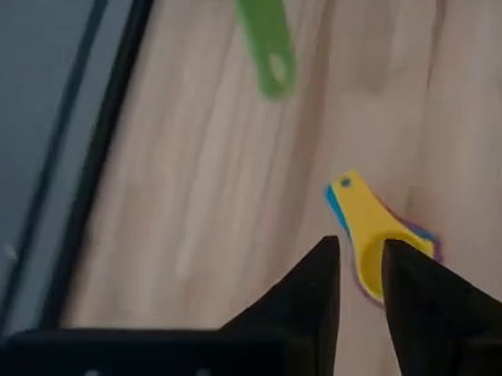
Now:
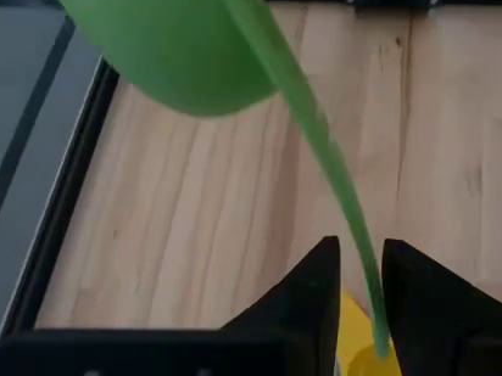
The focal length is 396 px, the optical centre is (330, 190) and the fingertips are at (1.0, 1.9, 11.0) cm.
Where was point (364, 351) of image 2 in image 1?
[382, 235]
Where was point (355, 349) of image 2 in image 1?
[371, 232]
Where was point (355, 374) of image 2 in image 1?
[369, 256]
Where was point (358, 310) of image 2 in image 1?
[376, 203]
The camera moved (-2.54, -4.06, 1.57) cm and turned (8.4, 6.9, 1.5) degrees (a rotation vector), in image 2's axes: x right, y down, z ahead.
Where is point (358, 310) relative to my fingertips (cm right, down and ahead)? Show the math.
Same point in image 1: (376, 203)
Lens distortion: small
With the camera's turn undone = (376, 203) rotated by (-8.4, -6.9, -1.5) degrees = (329, 261)
Shift in y = 261 - 310 = -49 px
Pixels from centre = 261 - 190 = 71 px
Depth = (focal length * move down - pixels from centre * move ahead) / shift = (396 * (-4.06) - 71 * 1.57) / (-49) = (-1607.76 - 111.47) / (-49) = -1719.23 / (-49) = 35.1 cm
Right of the camera = (x - centre x) * depth / focal length = (358 - 330) * 35.1 / 396 = 2.5 cm
Down from the camera = (y - centre y) * depth / focal length = (310 - 190) * 35.1 / 396 = 10.6 cm
Offset = (right, down, depth) - fingertips = (2.5, 10.6, 35.1) - (1.0, 1.9, 11.0) = (1.5, 8.7, 24.1) cm
Between the fingers? no
